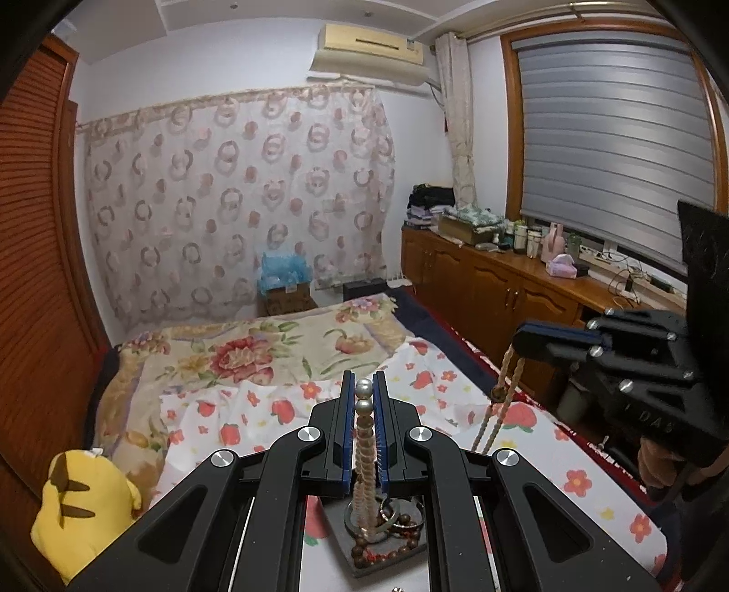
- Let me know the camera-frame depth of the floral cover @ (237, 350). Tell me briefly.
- 1.07 meters from the camera.
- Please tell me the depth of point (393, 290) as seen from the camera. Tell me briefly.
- Approximately 1.57 meters.
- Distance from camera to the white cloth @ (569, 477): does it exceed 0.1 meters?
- Yes.
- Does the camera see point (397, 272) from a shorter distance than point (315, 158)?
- No.
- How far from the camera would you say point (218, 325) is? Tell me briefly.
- It's about 1.22 meters away.
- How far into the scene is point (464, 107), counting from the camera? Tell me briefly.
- Somewhere near 1.58 meters.
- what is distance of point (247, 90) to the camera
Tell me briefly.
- It's about 1.31 meters away.
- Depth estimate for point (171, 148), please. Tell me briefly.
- 1.27 meters or so.
